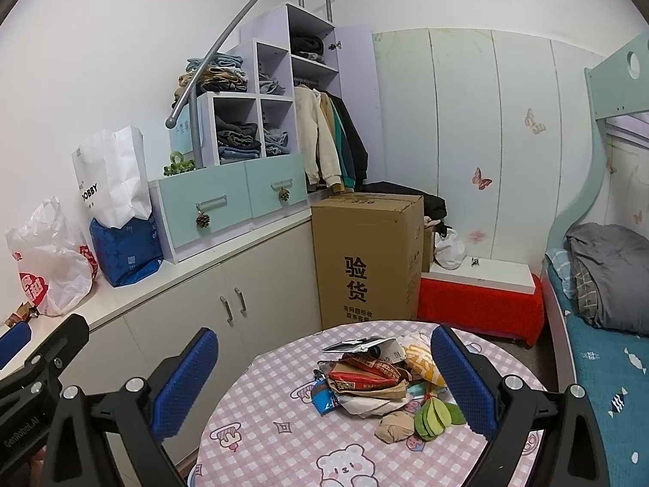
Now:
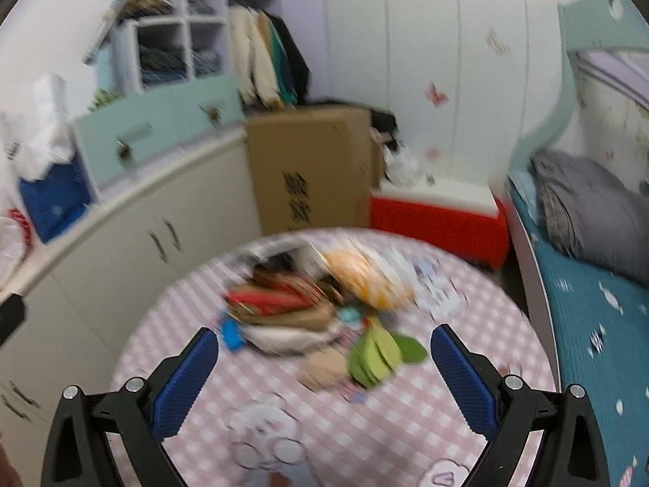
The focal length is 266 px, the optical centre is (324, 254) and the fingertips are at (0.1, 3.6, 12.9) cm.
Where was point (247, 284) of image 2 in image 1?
[341, 364]
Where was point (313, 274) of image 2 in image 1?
[394, 360]
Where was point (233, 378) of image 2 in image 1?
[323, 433]
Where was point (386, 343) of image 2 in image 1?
[441, 409]
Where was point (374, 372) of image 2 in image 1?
[432, 429]
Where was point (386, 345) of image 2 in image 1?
[441, 411]
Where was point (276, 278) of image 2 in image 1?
[366, 362]
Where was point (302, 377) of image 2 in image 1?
[380, 433]
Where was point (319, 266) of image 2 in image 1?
[399, 355]
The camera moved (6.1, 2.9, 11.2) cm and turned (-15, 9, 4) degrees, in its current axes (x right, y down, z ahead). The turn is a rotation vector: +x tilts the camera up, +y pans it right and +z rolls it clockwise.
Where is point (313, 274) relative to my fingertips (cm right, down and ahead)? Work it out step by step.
Match in image 1: (394, 360)
Lens distortion: too large to triangulate
Depth ~ 27.8 cm
Right of the camera = (x - centre x) * depth / focal length = (313 - 324) * 27.8 / 266 = -1.1 cm
Down from the camera = (y - centre y) * depth / focal length = (274 - 254) * 27.8 / 266 = 2.1 cm
Offset = (right, down, depth) - fingertips = (-1.1, 2.1, 27.8) - (0.1, 3.6, 12.9) = (-1.2, -1.5, 14.9) cm
Would the fingertips close on that exact spot? no
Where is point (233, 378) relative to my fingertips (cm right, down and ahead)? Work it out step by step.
Match in image 1: (323, 433)
Lens distortion: too large to triangulate
Depth ~ 26.4 cm
Right of the camera ~ -10.3 cm
Down from the camera ~ 14.1 cm
Offset = (right, down, depth) - fingertips = (-10.3, 14.1, 26.4) - (0.1, 3.6, 12.9) = (-10.4, 10.5, 13.5) cm
Would the fingertips close on that exact spot? no
